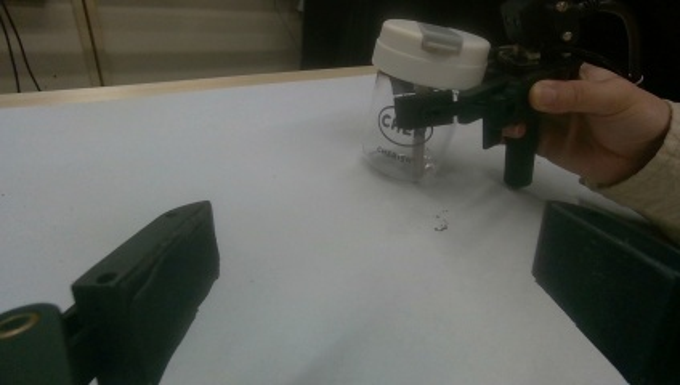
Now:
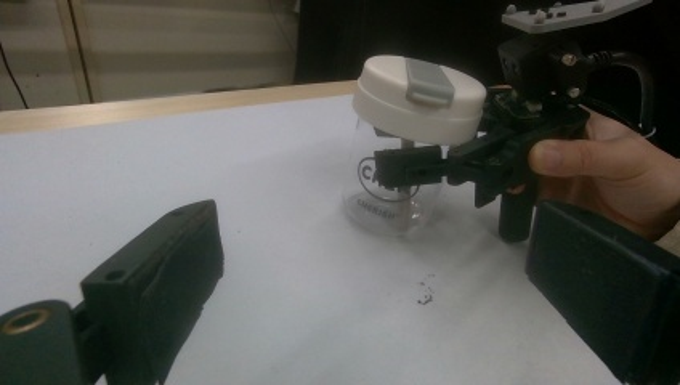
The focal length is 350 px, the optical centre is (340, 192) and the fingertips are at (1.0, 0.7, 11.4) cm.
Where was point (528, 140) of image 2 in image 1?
[528, 79]
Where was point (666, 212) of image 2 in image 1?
[650, 143]
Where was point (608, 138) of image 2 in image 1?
[599, 79]
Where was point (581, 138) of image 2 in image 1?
[575, 79]
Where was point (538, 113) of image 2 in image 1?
[536, 60]
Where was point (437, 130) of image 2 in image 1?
[448, 76]
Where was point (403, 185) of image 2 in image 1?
[419, 126]
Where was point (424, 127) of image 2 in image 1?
[437, 73]
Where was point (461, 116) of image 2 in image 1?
[469, 63]
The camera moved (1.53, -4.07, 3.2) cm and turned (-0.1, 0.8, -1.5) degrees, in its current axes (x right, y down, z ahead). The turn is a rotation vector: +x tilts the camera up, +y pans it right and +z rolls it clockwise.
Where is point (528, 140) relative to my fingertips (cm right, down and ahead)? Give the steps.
Same point in image 1: (528, 79)
Lens distortion: small
Corrected for the turn = (528, 79) rotated by (0.1, -0.8, 1.5) degrees = (525, 84)
Disparity in y = 84 - 140 = -56 px
Pixels from centre = 84 - 192 = -108 px
Depth = (focal length × move down - pixels from centre × move ahead) / disparity = (350 × (-4.07) - (-108) × 3.2) / (-56) = (-1424.5 - (-345.6)) / (-56) = -1078.9 / (-56) = 19.3 cm
Right of the camera ≈ 10.5 cm
Down from the camera ≈ -2.9 cm
Offset = (right, down, depth) - fingertips = (10.5, -2.9, 19.3) - (1.0, 0.7, 11.4) = (9.5, -3.6, 7.9) cm
Is that point where the fingertips would close? no
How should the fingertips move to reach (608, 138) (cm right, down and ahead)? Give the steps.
Same point in image 1: (599, 79)
Lens distortion: small
Corrected for the turn = (599, 79) rotated by (0.1, -0.8, 1.5) degrees = (594, 86)
Disparity in y = 86 - 138 = -52 px
Pixels from centre = 86 - 192 = -106 px
Depth = (focal length × move down - pixels from centre × move ahead) / disparity = (350 × (-4.07) - (-106) × 3.2) / (-52) = (-1424.5 - (-339.2)) / (-52) = -1085.3 / (-52) = 20.9 cm
Right of the camera ≈ 16.3 cm
Down from the camera ≈ -3.3 cm
Offset = (right, down, depth) - fingertips = (16.3, -3.3, 20.9) - (1.0, 0.7, 11.4) = (15.3, -4.0, 9.5) cm
Is that point where the fingertips would close? no
